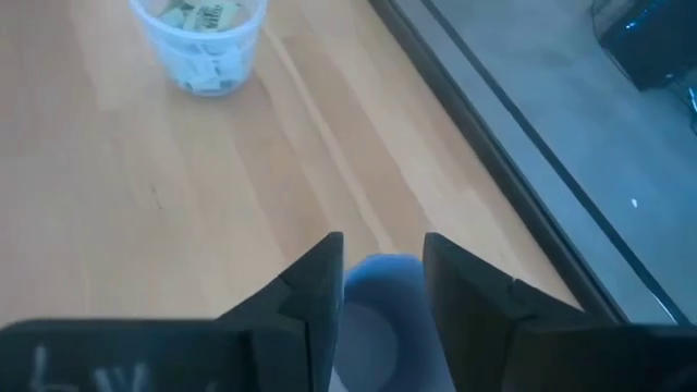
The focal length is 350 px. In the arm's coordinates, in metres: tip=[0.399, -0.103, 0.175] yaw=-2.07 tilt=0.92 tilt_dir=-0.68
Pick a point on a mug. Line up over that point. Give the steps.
Mug: pixel (381, 317)
Going straight down, the gripper lands at: (306, 340)
Error right in the image ≈ 0.057 m
Error up in the image ≈ 0.017 m
Image right, in the arm's axes = (cos(yaw), sin(yaw)) = (cos(-2.07), sin(-2.07)) = (-0.479, -0.878)
Image up, in the arm's axes = (-sin(yaw), cos(yaw)) = (0.878, -0.479)
Move = error right × image right + error up × image up = 0.057 × (-0.479, -0.878) + 0.017 × (0.878, -0.479) = (-0.012, -0.058) m
New position = tip + move = (0.399, -0.103) + (-0.012, -0.058) = (0.387, -0.161) m
Distance to move = √((-0.012)² + (-0.058)²) = 0.059 m
Lined up before the move (within 0.02 m)? 0.059 ≥ 0.02, so no
